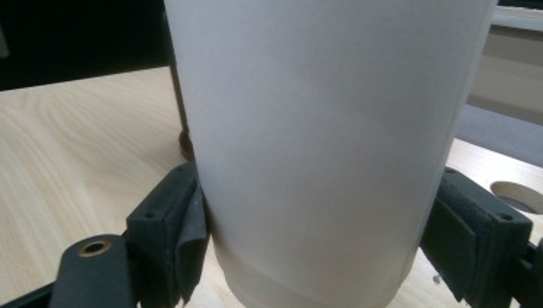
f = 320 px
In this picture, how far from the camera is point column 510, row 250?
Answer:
about 63 millimetres
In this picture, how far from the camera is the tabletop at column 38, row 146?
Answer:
about 307 millimetres
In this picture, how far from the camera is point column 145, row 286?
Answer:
about 68 millimetres
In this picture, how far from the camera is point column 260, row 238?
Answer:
about 67 millimetres
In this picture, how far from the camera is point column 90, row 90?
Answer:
about 440 millimetres
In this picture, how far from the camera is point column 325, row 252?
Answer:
about 65 millimetres
